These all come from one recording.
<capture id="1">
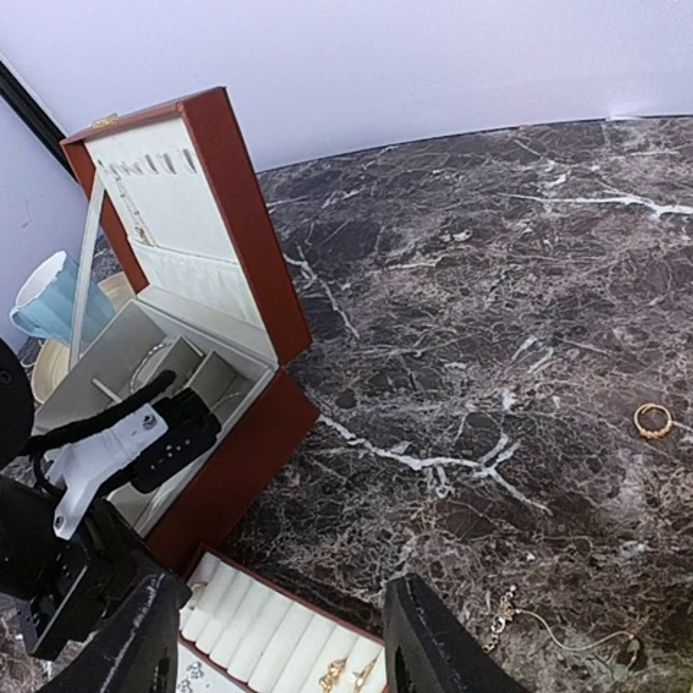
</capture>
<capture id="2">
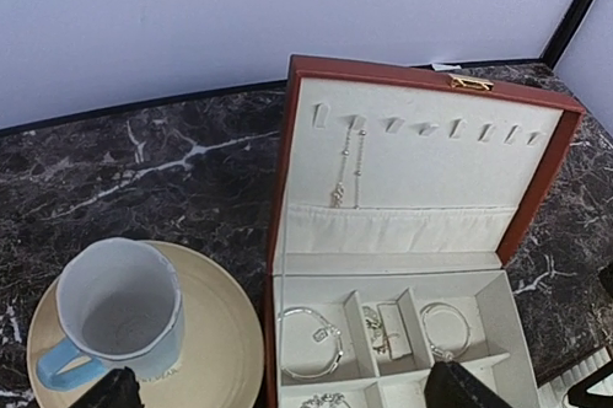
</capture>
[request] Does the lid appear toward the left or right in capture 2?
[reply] right
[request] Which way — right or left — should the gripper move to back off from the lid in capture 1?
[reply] right
